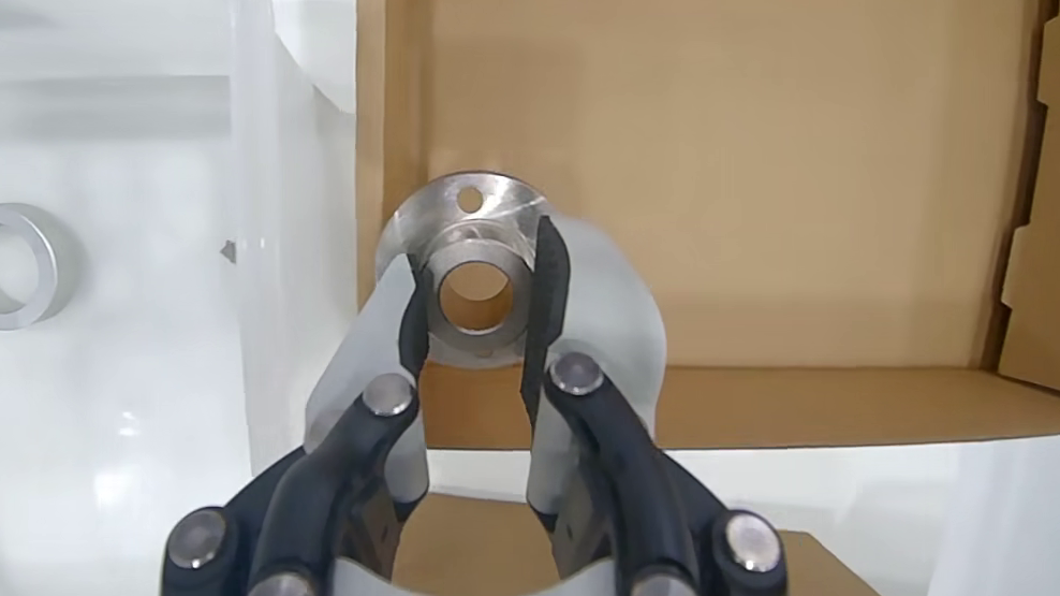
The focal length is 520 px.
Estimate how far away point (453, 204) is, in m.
0.124
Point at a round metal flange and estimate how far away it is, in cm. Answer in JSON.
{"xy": [462, 218], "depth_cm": 12.4}
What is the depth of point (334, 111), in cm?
21.4
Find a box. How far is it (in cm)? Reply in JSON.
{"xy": [849, 33], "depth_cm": 22.0}
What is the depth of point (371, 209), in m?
0.151
